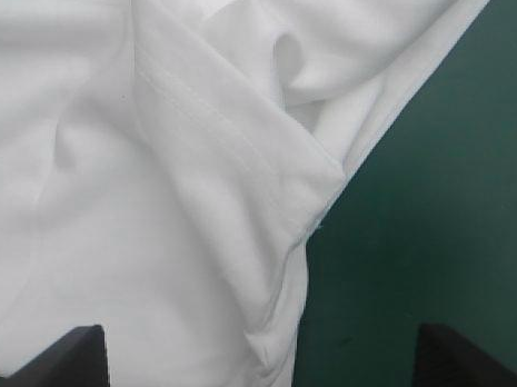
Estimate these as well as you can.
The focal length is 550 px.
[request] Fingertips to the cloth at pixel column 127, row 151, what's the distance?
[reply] About 13.5 cm
